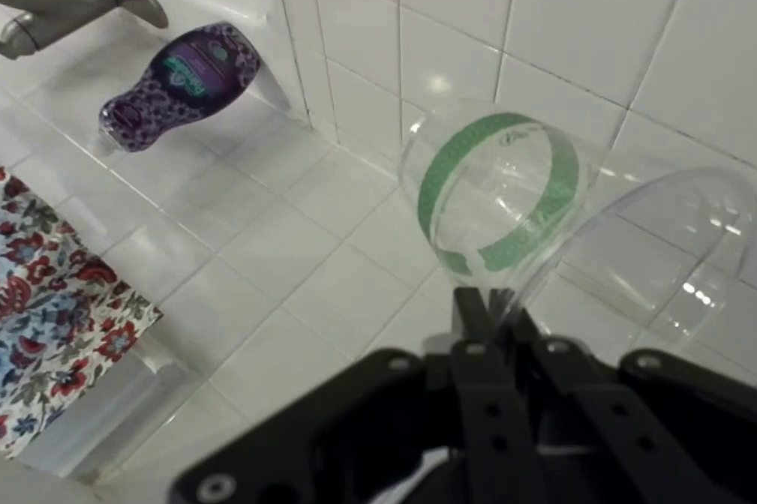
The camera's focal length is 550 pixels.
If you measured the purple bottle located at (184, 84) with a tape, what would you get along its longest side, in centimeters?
approximately 22.3 centimeters

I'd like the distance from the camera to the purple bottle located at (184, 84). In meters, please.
approximately 0.694 meters

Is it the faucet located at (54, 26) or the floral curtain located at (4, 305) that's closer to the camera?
the floral curtain

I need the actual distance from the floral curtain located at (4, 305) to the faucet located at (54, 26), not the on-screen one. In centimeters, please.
approximately 51.7 centimeters

